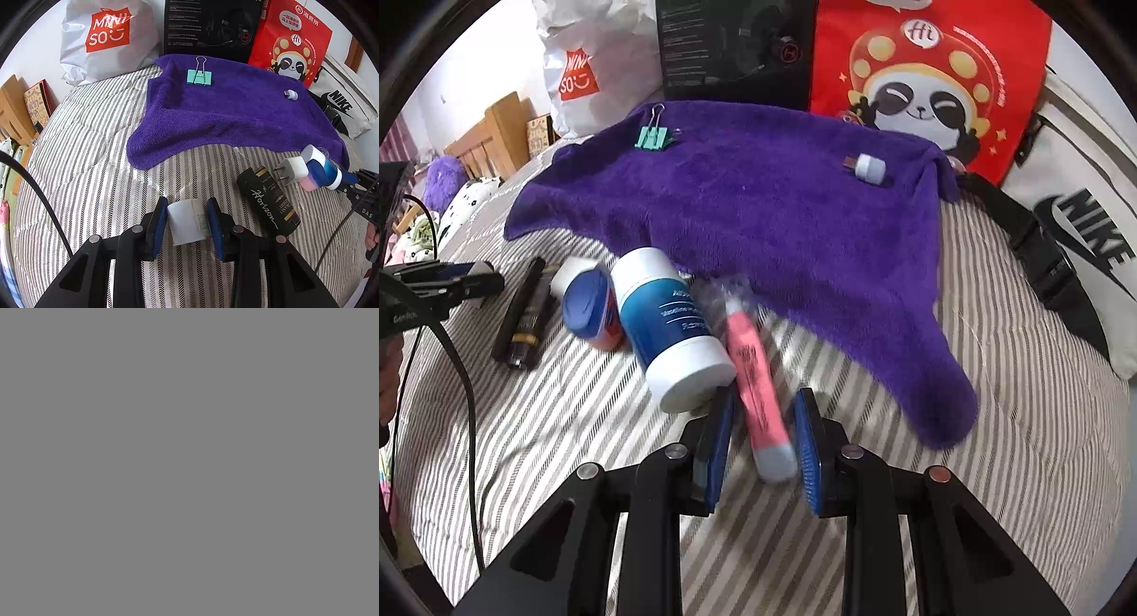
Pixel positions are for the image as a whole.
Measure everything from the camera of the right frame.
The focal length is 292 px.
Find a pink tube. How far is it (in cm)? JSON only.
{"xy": [758, 379], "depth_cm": 12.1}
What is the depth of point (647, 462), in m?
0.069
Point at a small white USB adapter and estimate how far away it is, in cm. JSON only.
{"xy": [869, 167], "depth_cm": 20.4}
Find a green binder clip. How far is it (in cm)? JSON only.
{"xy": [652, 137], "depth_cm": 24.9}
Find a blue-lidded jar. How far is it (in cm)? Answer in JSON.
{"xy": [590, 308], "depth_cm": 11.6}
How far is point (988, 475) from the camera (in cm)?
10.0
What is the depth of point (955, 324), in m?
0.149
